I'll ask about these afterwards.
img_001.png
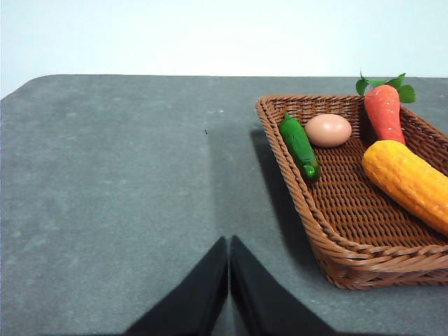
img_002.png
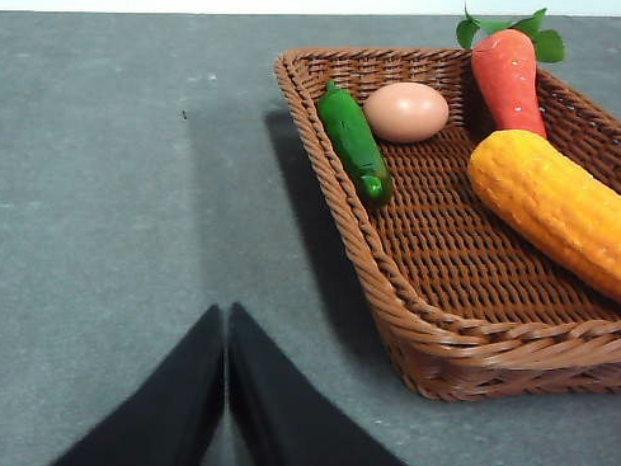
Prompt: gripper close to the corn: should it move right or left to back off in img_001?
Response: left

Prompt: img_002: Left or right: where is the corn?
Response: right

